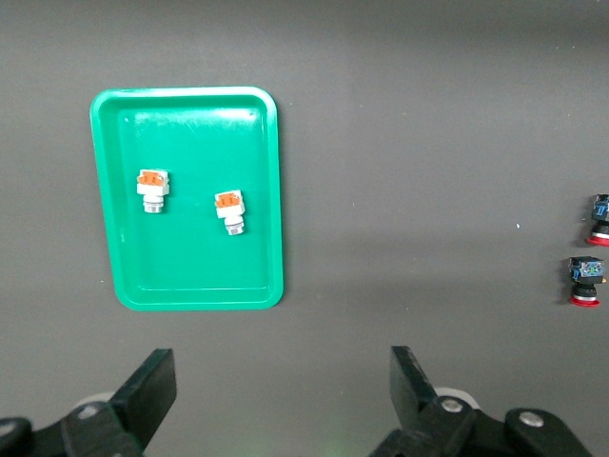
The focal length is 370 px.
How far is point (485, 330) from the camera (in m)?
0.62
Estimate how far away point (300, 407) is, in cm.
65.3
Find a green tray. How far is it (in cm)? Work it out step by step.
Pixel: (176, 261)
Opposite edges: (182, 88), (191, 309)
Apparent size = √((191 − 182)² + (309 − 88)²) = 221 px
True size ≈ 32.9 cm
Distance from the camera = focal length × true size ÷ apparent size = 370 × 32.9 ÷ 221 = 55.1 cm
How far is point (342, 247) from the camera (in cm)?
58.6
